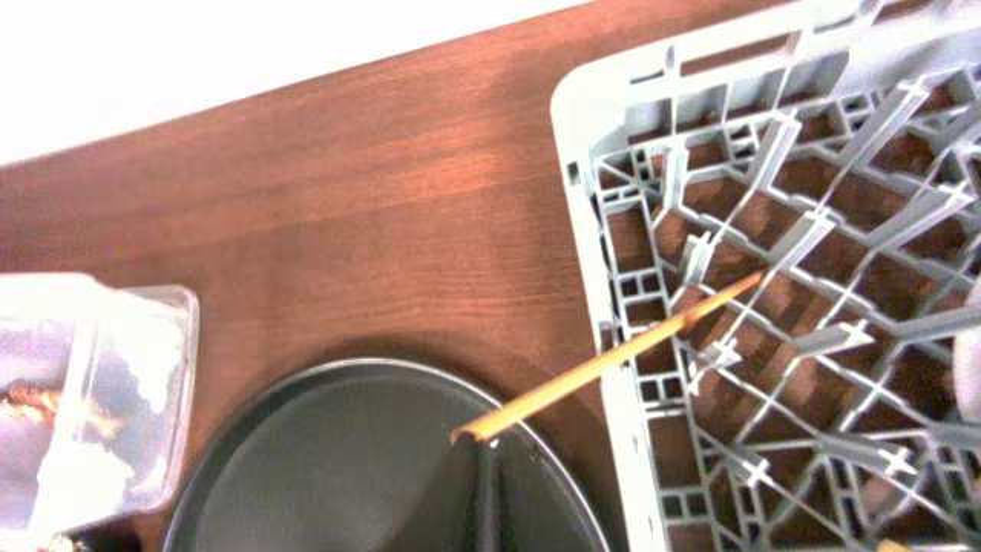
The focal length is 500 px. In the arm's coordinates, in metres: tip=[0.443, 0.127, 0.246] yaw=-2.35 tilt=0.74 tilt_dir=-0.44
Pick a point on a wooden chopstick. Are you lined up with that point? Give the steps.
Wooden chopstick: pixel (666, 328)
Where the gripper would land if lowered straight down: (600, 423)
Offset right in the picture ~ 0.042 m
Offset up in the picture ~ 0.049 m
Picture right, in the arm's axes = (cos(yaw), sin(yaw)) = (cos(-2.35), sin(-2.35)) = (-0.703, -0.711)
Picture up, in the arm's axes = (-sin(yaw), cos(yaw)) = (0.711, -0.703)
Move = offset right * picture right + offset up * picture up = 0.042 * (-0.703, -0.711) + 0.049 * (0.711, -0.703) = (0.005, -0.064) m
Goal = tip + move = (0.443, 0.127) + (0.005, -0.064) = (0.448, 0.063) m
Length of the move = sqrt(0.005**2 + (-0.064)**2) = 0.064 m
Lined up (within 0.02 m)? 0.064 >= 0.02, so no
